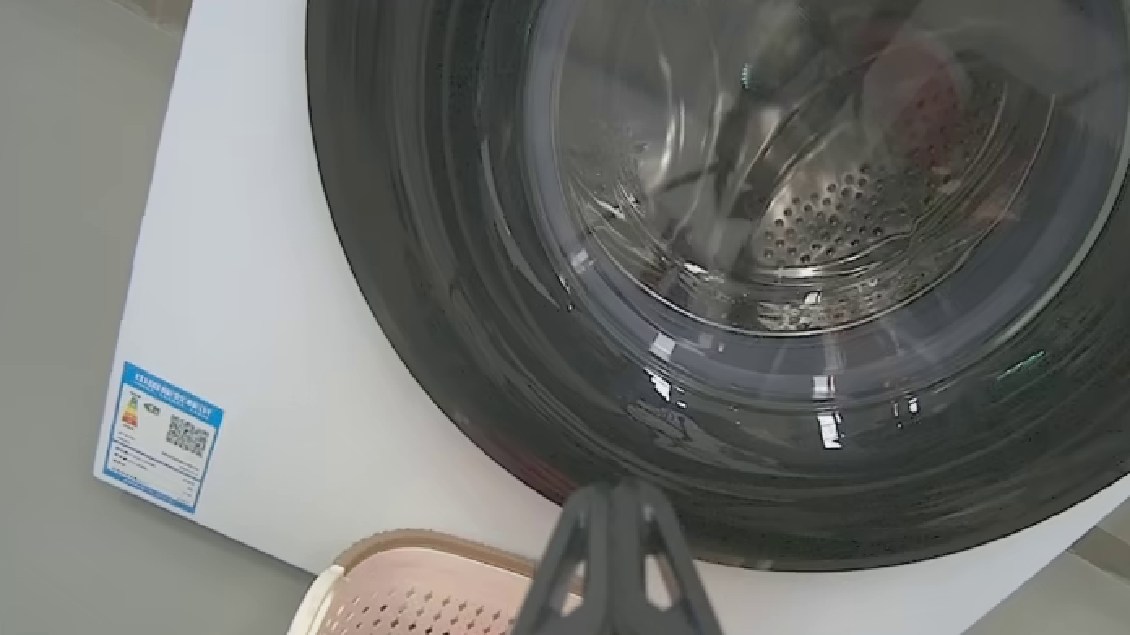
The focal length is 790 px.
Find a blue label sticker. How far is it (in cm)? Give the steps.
Position in the image: (159, 436)
Opposite edges: (111, 423), (212, 454)
Size in the image = √((212 − 111)² + (454 − 423)²) = 106 px
Real size ≈ 6.6 cm
Depth = focal length × real size ÷ size in the image = 790 × 6.6 ÷ 106 = 49.2 cm
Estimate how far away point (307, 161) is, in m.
0.376
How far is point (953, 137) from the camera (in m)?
0.376
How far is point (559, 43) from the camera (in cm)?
35.7
